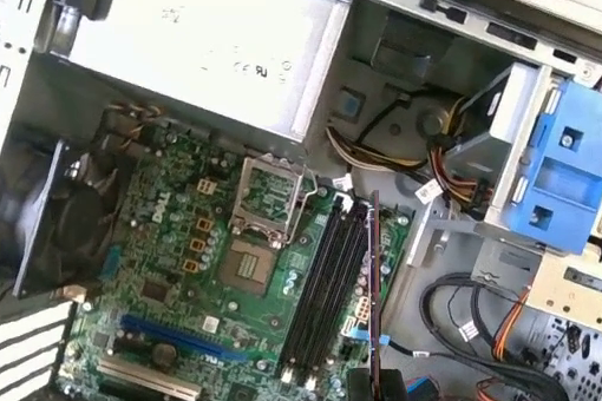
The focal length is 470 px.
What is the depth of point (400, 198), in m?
0.40
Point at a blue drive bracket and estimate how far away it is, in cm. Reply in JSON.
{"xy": [575, 145], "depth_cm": 24.2}
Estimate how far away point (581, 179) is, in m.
0.25
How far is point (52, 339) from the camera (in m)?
0.38
